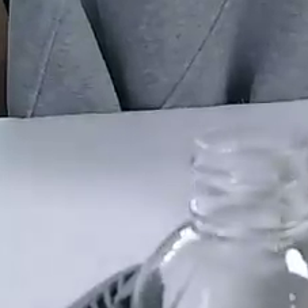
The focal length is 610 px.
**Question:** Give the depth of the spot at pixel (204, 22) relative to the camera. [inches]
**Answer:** Looks like 19 inches.

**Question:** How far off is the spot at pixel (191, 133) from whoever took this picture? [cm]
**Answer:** The spot at pixel (191, 133) sits about 46 centimetres away.

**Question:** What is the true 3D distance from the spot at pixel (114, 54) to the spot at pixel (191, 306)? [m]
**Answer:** Just about 0.44 metres.

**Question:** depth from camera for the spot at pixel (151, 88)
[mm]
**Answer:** Looks like 527 millimetres.

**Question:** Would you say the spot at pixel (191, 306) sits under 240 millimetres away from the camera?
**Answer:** yep

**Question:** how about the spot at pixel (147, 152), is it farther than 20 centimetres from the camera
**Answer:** yep

